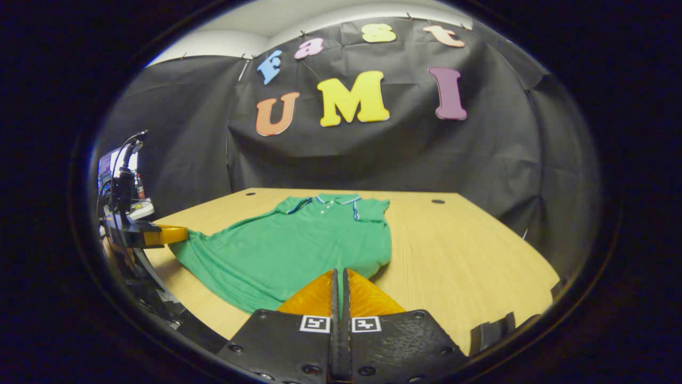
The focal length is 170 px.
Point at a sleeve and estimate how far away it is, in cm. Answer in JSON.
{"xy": [370, 208], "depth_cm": 51.8}
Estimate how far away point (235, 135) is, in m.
0.93
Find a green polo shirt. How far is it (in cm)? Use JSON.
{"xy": [323, 232], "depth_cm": 39.7}
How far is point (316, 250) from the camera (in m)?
0.32
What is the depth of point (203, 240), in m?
0.31
